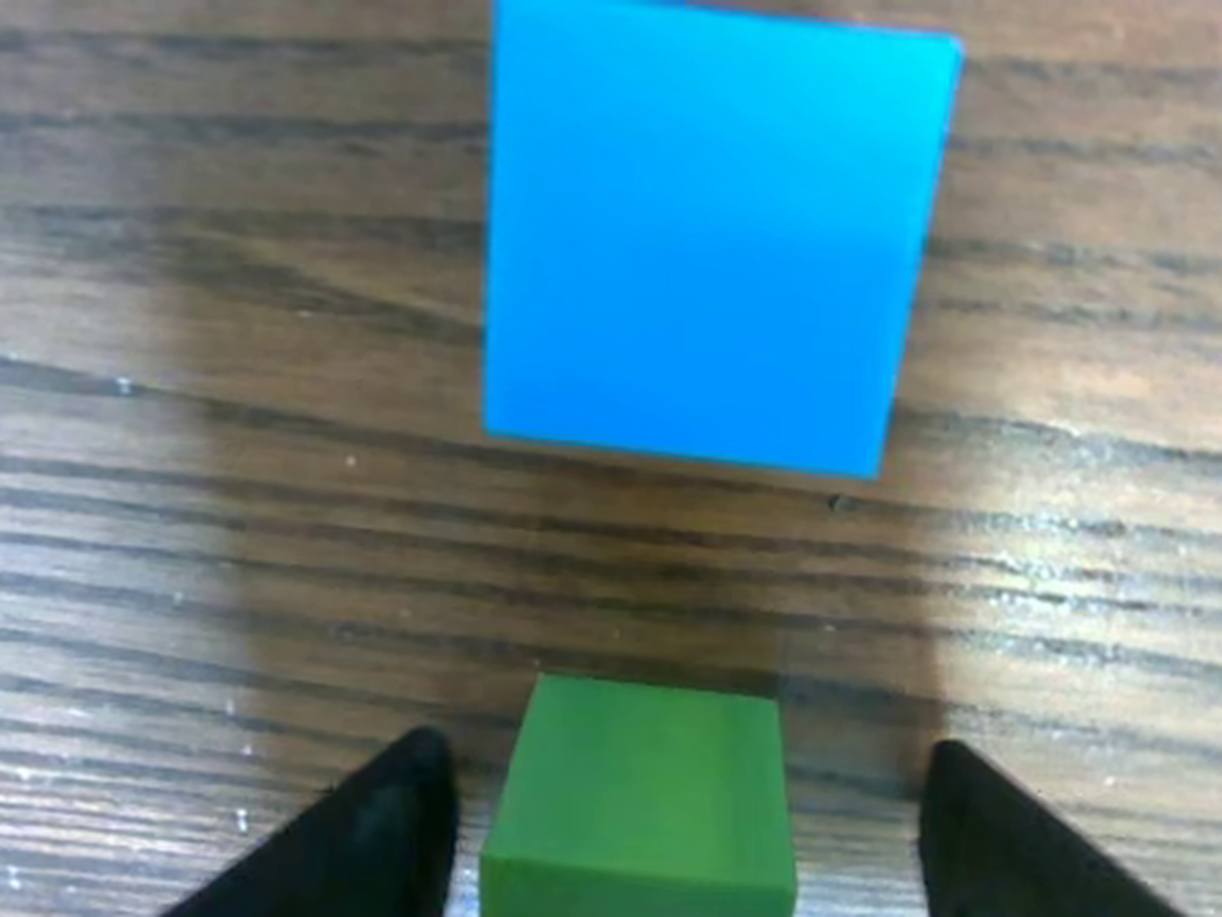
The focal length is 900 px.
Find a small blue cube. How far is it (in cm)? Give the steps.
Pixel: (719, 147)
Opposite edges: (492, 208), (921, 259)
Size in the image = √((921 - 492)² + (259 - 208)²) = 432 px
Physical size ≈ 2.6 cm
Depth = focal length · physical size / size in the image = 900 · 2.6 / 432 = 5.4 cm
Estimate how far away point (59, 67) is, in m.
0.07
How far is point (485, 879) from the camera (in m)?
0.07
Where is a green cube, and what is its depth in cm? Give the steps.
Pixel: (639, 852)
Opposite edges: (491, 834), (788, 834)
Size in the image = 788 - 491 = 297 px
Physical size ≈ 2.5 cm
Depth = focal length · physical size / size in the image = 900 · 2.5 / 297 = 7.6 cm
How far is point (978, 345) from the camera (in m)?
0.08
